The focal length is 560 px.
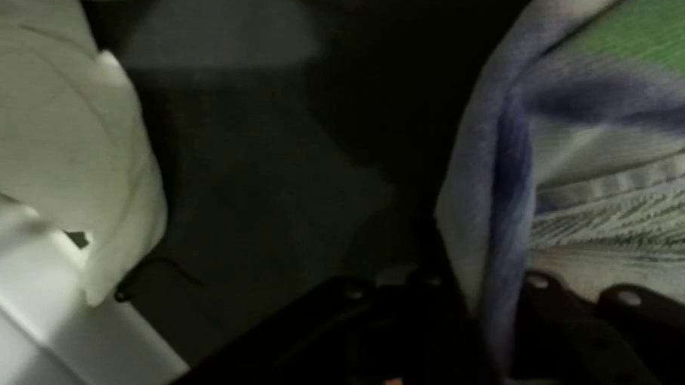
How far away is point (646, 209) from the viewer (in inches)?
5.50

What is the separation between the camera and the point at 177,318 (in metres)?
0.203

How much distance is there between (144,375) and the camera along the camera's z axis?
0.646ft

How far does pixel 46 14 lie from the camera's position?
145 mm

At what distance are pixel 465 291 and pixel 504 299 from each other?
1.1cm

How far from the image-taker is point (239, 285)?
0.194 metres

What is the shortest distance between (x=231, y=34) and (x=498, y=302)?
9.9 cm

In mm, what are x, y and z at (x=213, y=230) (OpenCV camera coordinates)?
(-42, 12, 183)

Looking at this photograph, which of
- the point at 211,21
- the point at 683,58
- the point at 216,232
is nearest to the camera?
the point at 683,58

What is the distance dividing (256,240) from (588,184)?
10.3 centimetres

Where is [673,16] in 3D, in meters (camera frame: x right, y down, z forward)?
(0.077, -0.041, 0.129)

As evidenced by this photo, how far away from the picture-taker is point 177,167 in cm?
17.3

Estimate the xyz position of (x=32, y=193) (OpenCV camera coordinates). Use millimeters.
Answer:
(-95, 0, 173)

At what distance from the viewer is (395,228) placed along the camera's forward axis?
17.8 cm

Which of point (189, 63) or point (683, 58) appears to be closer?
point (683, 58)

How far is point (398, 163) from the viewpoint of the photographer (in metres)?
0.167

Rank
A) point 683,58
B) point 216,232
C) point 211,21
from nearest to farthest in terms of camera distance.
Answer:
point 683,58
point 211,21
point 216,232

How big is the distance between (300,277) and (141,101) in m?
0.076

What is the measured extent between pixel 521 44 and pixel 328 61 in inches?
2.00

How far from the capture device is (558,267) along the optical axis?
0.492 feet

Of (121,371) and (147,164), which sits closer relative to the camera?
(147,164)

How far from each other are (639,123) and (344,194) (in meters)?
0.084

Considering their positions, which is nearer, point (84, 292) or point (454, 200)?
point (454, 200)
